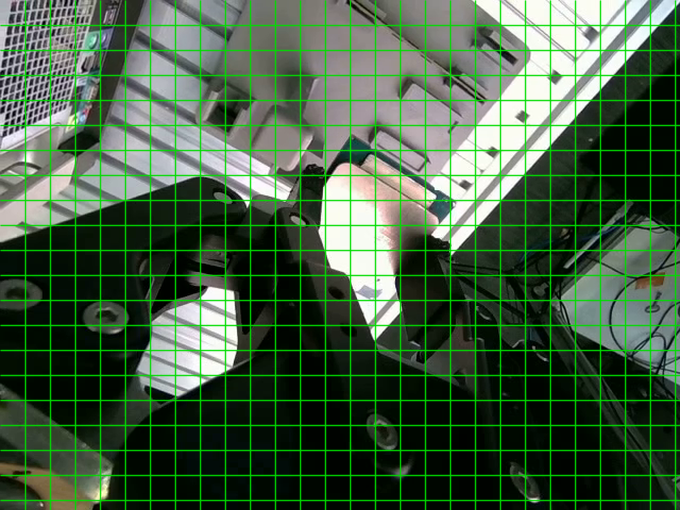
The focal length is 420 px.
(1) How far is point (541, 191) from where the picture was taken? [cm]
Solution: It's about 132.6 cm away.
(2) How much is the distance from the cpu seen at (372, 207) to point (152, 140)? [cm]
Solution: Around 32.3 cm, point to point.
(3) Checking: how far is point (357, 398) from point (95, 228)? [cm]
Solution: Somewhere around 5.6 cm.
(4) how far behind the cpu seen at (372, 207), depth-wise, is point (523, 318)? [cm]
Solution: Looks like 103.7 cm.
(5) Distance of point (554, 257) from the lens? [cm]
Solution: Approximately 137.9 cm.
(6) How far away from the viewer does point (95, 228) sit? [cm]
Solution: Around 7.7 cm.
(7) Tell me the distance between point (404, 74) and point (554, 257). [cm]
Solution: That's roughly 122.6 cm.
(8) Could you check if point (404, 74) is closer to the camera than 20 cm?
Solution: nope
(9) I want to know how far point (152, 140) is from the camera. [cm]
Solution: Roughly 39.3 cm from the viewpoint.
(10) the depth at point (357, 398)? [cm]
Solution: Depth: 6.6 cm.
